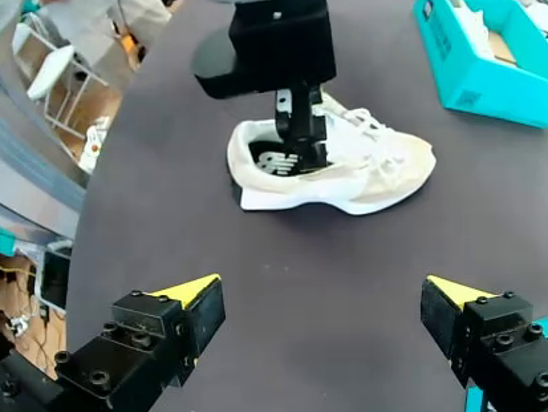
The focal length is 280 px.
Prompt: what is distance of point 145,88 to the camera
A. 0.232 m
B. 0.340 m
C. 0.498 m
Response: C

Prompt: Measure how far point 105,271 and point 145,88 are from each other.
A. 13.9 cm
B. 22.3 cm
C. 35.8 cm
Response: C

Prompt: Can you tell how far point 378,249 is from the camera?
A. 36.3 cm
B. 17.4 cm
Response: A

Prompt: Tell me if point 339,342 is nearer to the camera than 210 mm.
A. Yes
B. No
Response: B

